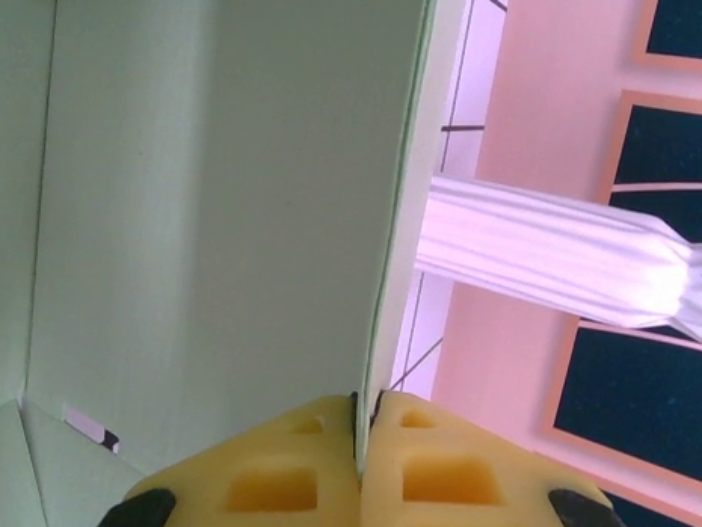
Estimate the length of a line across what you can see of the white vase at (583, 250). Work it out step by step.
Real span ~ 5.6 cm
Endpoints: (569, 311), (594, 204)
Apparent span = sqrt((594 - 569)**2 + (311 - 204)**2) = 110 px
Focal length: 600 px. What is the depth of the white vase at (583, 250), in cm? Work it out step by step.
Depth = focal length * real span / apparent span = 600 * 5.6 / 110 = 30.5 cm
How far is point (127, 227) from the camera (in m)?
0.13
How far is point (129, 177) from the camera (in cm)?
13.0
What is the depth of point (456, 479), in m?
0.07
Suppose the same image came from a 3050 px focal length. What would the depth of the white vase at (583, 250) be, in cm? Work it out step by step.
Depth = focal length * real span / apparent span = 3050 * 5.6 / 110 = 155.3 cm
